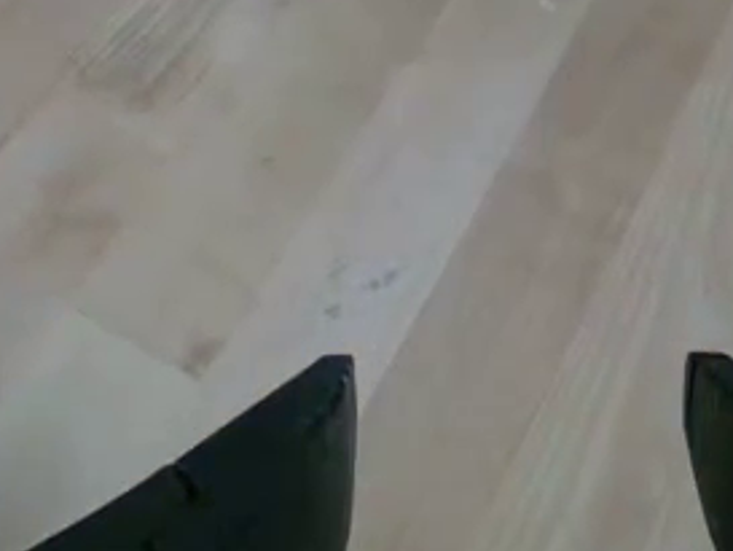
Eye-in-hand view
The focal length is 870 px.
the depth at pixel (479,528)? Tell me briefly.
The distance from the camera to pixel (479,528) is 258mm.
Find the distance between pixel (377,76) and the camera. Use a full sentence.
The distance between the camera and pixel (377,76) comes out to 300mm.
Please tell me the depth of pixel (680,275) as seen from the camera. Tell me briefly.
The camera sees pixel (680,275) at a depth of 287mm.
